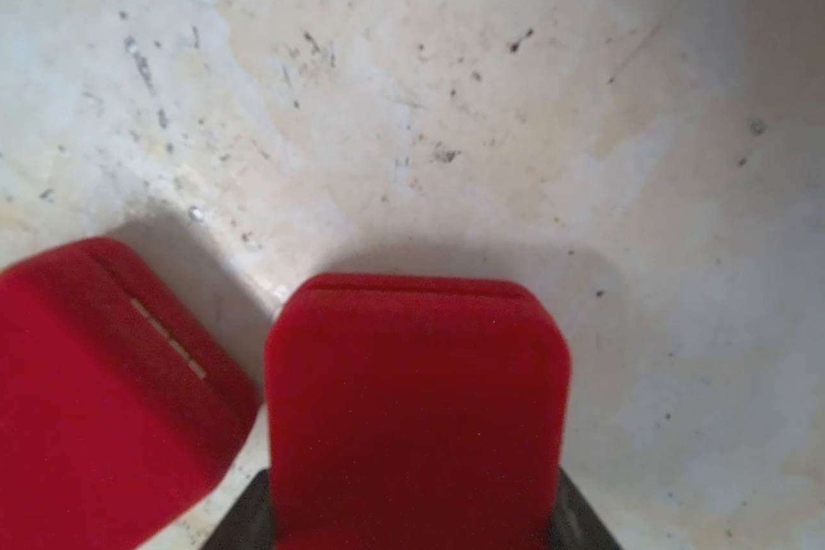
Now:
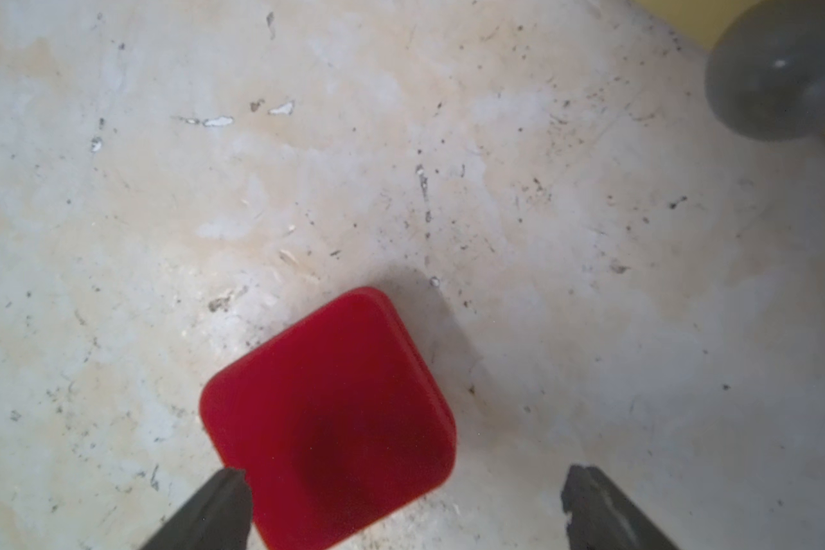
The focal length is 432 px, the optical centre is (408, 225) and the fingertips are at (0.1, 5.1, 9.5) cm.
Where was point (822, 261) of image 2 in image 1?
[730, 100]
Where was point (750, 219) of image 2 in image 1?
[628, 51]
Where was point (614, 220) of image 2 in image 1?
[431, 83]
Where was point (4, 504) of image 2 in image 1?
out of view
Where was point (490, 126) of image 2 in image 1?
out of view
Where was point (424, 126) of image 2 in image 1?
out of view
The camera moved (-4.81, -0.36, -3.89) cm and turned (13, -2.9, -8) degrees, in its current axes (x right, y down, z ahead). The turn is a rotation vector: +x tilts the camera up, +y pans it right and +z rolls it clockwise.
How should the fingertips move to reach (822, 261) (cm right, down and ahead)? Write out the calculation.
In image 1: (730, 100)
Lens distortion: small
With the camera's turn undone = (730, 100) rotated by (-13, 2.9, 8) degrees = (763, 246)
Parallax in x = 763 - 822 = -59 px
Pixels from centre = 763 - 408 = 355 px
Depth = (focal length * move right - pixels from centre * move ahead) / parallax = (432 * (-4.81) - 355 * (-3.89)) / (-59) = (-2077.92 - (-1380.95)) / (-59) = -696.97 / (-59) = 11.8 cm
Right of the camera = (x - centre x) * depth / focal length = (822 - 408) * 11.8 / 432 = 11.3 cm
Down from the camera = (y - centre y) * depth / focal length = (261 - 225) * 11.8 / 432 = 1.0 cm
Offset = (right, down, depth) - fingertips = (11.3, 1.0, 11.8) - (0.1, 5.1, 9.5) = (11.2, -4.1, 2.3) cm
Between the fingers? no
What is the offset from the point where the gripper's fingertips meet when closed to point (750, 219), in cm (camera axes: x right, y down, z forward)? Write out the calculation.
In image 1: (628, 51)
Lens distortion: small
With the camera's turn undone = (628, 51) rotated by (-13, 2.9, 8) degrees = (658, 186)
Parallax in x = 658 - 750 = -92 px
Pixels from centre = 658 - 408 = 250 px
Depth = (focal length * move right - pixels from centre * move ahead) / parallax = (432 * (-4.81) - 250 * (-3.89)) / (-92) = (-2077.92 - (-972.5)) / (-92) = -1105.42 / (-92) = 12.0 cm
Right of the camera = (x - centre x) * depth / focal length = (750 - 408) * 12.0 / 432 = 9.5 cm
Down from the camera = (y - centre y) * depth / focal length = (219 - 225) * 12.0 / 432 = -0.2 cm
Offset = (right, down, depth) - fingertips = (9.5, -0.2, 12.0) - (0.1, 5.1, 9.5) = (9.4, -5.3, 2.5) cm
Between the fingers? no
